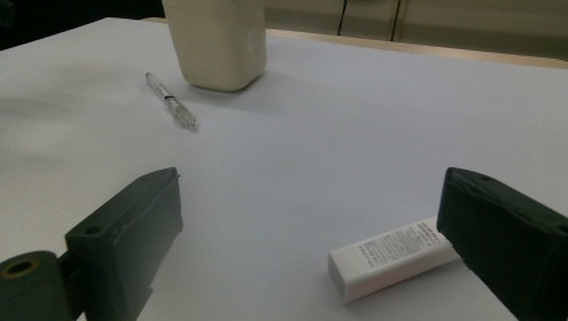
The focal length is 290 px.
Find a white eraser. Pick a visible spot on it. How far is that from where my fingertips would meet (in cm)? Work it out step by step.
Where the fingertips would meet: pixel (306, 177), depth ~ 11.2 cm
White eraser: pixel (385, 258), depth ~ 13.6 cm
Ahead = object depth - fingertip depth = 13.6 - 11.2 = 2.4 cm
Right of the fingertips ~ 3.9 cm
Down from the fingertips ~ 4.0 cm
Straight-line distance = sqrt(ahead**2 + right**2 + down**2) = sqrt(2.4**2 + 3.9**2 + 4.0**2) = 6.1 cm
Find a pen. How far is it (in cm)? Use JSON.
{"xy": [182, 114], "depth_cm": 27.1}
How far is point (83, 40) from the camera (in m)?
0.484
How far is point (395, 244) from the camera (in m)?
0.141
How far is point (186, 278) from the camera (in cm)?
15.4
